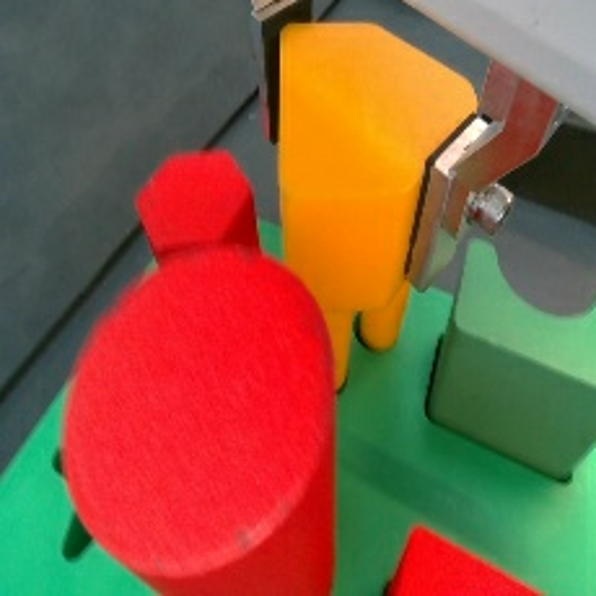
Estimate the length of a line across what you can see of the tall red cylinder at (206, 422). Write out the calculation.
Physical size ≈ 4.6 cm
Opposite edges: (66, 422), (332, 422)
Size in pixels = 332 − 66 = 266 px
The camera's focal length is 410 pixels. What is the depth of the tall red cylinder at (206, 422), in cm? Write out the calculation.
Depth = focal length × physical size ÷ size in pixels = 410 × 4.6 ÷ 266 = 7.1 cm
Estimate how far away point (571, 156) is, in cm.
28.7
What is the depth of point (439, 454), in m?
0.169
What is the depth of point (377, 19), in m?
0.483
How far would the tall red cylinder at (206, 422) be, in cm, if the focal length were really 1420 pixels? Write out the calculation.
Depth = focal length × physical size ÷ size in pixels = 1420 × 4.6 ÷ 266 = 24.6 cm
